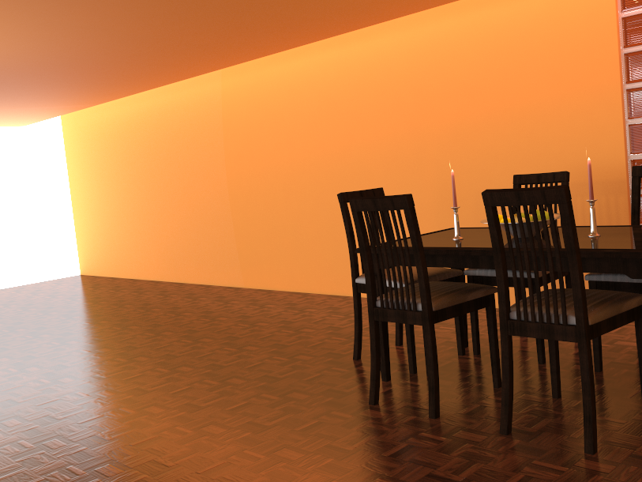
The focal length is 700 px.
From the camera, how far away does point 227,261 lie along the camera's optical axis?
604cm

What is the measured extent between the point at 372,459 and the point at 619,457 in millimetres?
728

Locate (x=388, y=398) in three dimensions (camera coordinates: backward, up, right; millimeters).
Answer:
(-2751, -616, 266)

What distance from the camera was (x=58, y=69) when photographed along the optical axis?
176 inches

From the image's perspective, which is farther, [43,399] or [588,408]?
[43,399]

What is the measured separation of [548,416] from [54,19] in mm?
2686

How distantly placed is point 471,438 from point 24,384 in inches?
91.6

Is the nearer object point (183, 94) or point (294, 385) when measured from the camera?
point (294, 385)

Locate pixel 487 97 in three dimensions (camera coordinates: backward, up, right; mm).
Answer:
(-4007, 827, 961)

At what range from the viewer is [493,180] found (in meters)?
4.06

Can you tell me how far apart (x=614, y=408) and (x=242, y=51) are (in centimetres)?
310

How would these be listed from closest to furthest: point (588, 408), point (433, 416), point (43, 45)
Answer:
point (588, 408) < point (433, 416) < point (43, 45)

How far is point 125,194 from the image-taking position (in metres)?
7.14

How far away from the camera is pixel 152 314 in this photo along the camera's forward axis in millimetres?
5092

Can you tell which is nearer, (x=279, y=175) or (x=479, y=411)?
(x=479, y=411)

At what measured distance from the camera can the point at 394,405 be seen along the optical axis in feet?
8.75

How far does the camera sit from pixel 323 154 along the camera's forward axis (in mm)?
5028

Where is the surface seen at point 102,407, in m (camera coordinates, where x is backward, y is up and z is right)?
(-3.02, -0.71, -0.93)

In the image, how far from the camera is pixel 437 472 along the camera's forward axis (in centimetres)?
206

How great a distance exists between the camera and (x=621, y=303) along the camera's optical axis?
2.20 m

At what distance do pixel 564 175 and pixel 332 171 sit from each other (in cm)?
206

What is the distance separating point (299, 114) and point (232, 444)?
3164mm

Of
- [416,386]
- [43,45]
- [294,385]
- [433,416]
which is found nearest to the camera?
[433,416]
